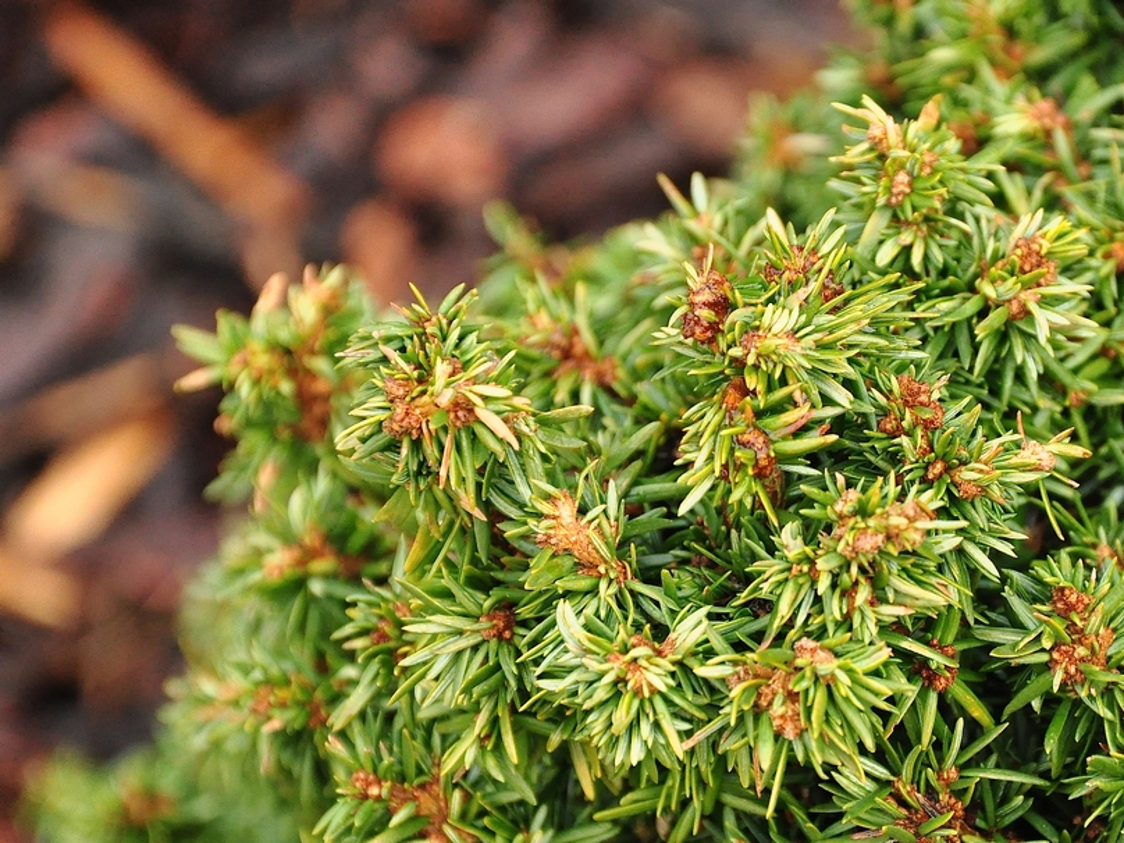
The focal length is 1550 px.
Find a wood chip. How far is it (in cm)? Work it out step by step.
Location: (444, 152)
Opposite edges: (380, 139), (508, 166)
Apparent size = sqrt((508 - 380)**2 + (166 - 139)**2) = 131 px
Physical size ~ 2.5 cm
Depth = focal length * physical size / apparent size = 1550 * 2.5 / 131 = 29.6 cm
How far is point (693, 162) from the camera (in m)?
0.309
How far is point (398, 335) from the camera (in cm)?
17.5
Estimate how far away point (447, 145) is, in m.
0.297
